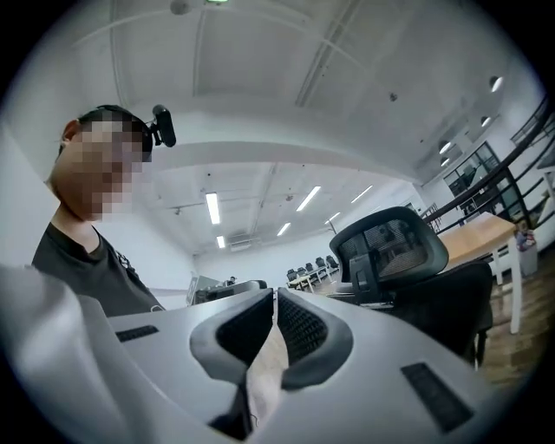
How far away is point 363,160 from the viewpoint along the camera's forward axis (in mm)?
1700

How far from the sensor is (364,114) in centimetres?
209.2

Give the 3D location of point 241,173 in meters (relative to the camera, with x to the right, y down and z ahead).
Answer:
(-0.770, -1.077, 2.748)

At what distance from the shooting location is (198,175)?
7.627 feet

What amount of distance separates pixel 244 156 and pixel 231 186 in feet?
6.75

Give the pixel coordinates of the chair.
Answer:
[399,252]

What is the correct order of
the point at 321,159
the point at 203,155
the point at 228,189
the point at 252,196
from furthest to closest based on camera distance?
the point at 252,196 > the point at 228,189 > the point at 321,159 > the point at 203,155

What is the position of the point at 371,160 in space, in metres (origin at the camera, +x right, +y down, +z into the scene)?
(1.577, -1.025, 1.778)

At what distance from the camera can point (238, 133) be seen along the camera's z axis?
97.3 cm

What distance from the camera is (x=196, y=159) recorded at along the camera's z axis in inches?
36.72

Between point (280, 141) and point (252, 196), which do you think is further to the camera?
point (252, 196)

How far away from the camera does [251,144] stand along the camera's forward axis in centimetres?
100.3

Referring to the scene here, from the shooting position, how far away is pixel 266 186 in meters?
3.38

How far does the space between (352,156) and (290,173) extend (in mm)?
2178

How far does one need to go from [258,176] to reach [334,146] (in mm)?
1961

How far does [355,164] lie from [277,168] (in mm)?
1789

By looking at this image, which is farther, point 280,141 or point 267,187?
point 267,187

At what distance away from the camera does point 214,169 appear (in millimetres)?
2381
